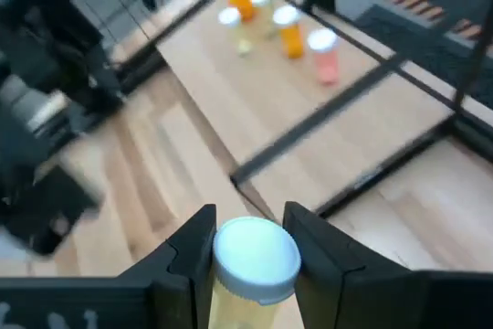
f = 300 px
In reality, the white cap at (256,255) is 2.3 centimeters wide.
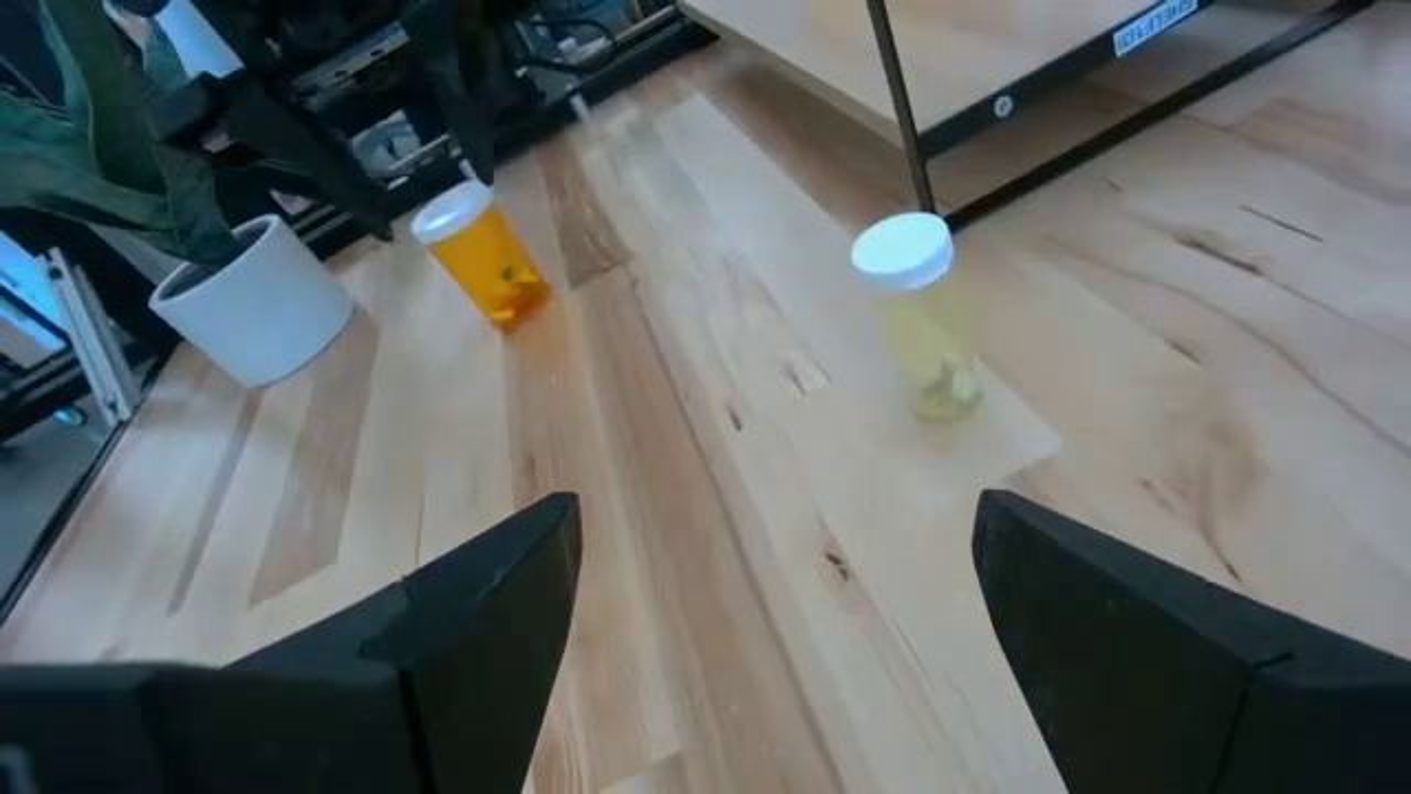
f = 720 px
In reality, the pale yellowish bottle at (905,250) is 2.4 centimeters wide.
